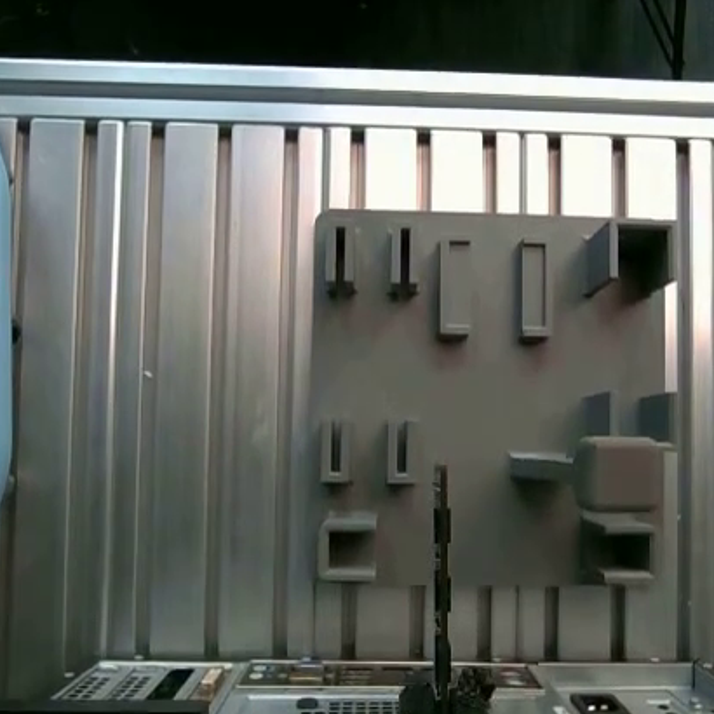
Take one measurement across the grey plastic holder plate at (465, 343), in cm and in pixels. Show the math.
True size ≈ 21.5 cm
Opposite edges: (482, 584), (493, 216)
Size in pixels = √((493 - 482)² + (584 - 216)²) = 368 px
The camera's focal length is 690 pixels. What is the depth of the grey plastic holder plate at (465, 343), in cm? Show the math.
Depth = focal length · true size / size in pixels = 690 · 21.5 / 368 = 40.3 cm
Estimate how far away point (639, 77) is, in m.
1.268
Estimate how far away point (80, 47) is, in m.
1.231
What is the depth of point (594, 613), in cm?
40.5
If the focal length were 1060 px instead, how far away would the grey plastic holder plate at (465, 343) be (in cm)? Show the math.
Depth = focal length · true size / size in pixels = 1060 · 21.5 / 368 = 61.9 cm
